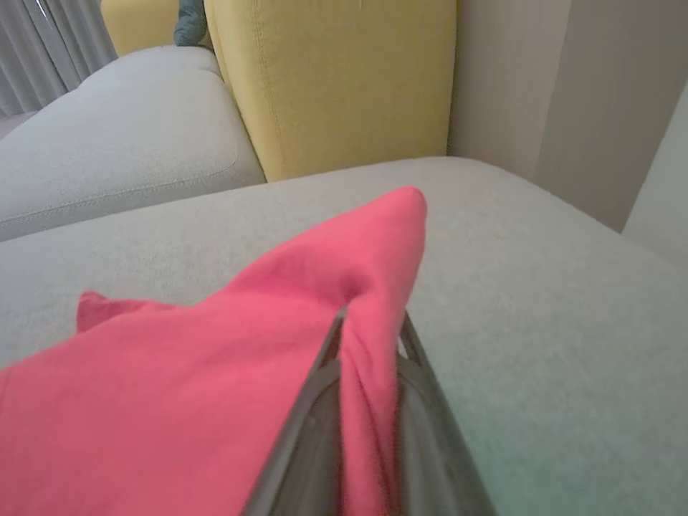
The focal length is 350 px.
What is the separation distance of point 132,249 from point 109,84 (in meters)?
1.17

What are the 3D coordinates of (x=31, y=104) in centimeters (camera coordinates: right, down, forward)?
(-253.7, -124.1, 301.5)

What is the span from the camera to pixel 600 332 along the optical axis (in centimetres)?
19.5

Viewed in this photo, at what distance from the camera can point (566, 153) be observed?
461 millimetres

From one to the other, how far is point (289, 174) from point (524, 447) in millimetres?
502

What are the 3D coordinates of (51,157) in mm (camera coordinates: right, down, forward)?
(-486, -167, 618)

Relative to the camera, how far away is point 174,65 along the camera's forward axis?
1.47 meters

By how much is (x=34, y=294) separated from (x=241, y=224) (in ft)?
0.53

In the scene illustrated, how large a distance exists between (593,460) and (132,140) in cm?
76.6

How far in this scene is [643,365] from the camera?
0.17 m

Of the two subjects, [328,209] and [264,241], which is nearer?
[264,241]

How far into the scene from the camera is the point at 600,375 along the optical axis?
0.17m

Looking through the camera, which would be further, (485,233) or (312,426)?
(485,233)

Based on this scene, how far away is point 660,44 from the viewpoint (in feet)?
1.33

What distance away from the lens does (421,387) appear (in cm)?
6.9

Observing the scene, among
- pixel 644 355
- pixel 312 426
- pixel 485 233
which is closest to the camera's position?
pixel 312 426

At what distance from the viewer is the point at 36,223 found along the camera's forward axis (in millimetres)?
528

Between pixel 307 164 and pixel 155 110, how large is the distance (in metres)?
0.49

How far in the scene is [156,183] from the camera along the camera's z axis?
564mm

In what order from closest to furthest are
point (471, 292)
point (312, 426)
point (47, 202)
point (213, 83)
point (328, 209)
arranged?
point (312, 426), point (471, 292), point (328, 209), point (47, 202), point (213, 83)

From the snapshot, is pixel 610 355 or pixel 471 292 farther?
pixel 471 292

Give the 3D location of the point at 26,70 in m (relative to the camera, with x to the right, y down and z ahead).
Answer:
(-2.472, -1.462, 2.896)

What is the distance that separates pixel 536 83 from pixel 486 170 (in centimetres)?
12.7
